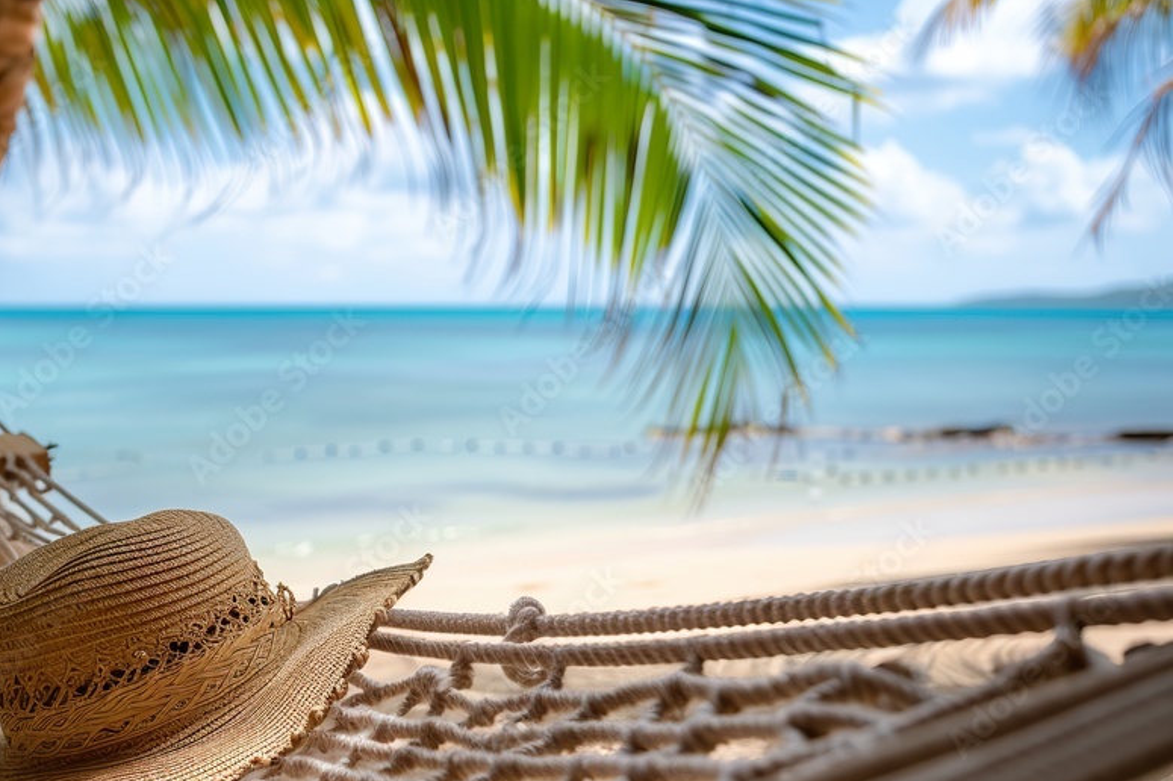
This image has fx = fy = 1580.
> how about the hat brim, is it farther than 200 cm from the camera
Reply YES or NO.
NO
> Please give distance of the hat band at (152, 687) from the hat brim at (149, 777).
5.4 cm
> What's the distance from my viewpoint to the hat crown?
96.8 cm
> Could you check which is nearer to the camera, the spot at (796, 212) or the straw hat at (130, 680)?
the straw hat at (130, 680)
